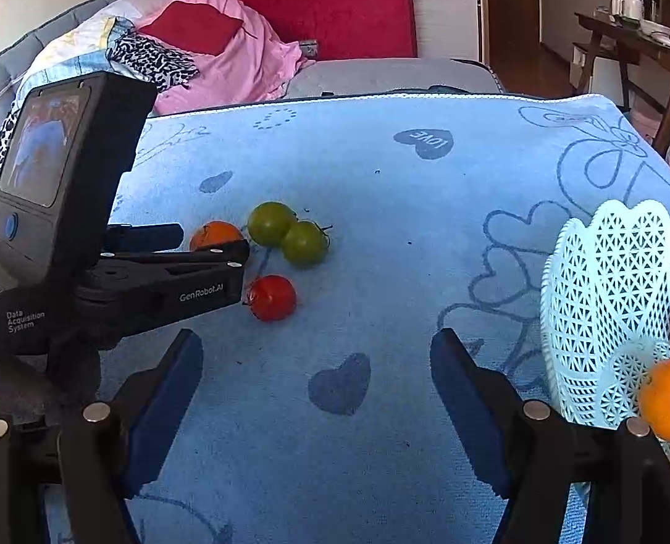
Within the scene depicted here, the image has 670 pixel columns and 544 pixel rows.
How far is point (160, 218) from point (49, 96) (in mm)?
203

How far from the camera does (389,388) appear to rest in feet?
0.61

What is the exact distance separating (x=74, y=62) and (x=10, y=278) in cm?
129.6

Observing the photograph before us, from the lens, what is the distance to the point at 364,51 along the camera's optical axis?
2668 millimetres

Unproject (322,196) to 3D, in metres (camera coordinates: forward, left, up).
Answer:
(0.317, 0.011, 0.064)

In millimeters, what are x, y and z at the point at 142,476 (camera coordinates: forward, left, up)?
(66, 40, -45)

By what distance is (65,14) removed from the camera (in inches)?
50.41

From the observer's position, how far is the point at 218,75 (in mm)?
1325

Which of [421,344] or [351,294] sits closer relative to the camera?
[421,344]

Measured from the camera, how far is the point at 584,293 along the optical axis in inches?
6.52

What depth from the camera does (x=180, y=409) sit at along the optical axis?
94mm

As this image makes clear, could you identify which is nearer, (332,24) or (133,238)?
(133,238)

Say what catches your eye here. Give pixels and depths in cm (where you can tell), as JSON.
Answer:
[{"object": "orange", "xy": [214, 236]}, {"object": "pale blue lattice basket", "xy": [627, 265], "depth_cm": 17.4}, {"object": "desk", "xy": [639, 37]}, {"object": "green tomatoes", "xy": [272, 223], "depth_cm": 25.9}]

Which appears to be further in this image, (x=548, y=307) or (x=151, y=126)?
(x=151, y=126)

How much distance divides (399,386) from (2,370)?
0.18 meters

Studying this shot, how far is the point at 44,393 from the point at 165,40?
1.77m

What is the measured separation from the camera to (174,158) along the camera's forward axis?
1.334 ft

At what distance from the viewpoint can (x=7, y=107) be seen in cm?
111.2
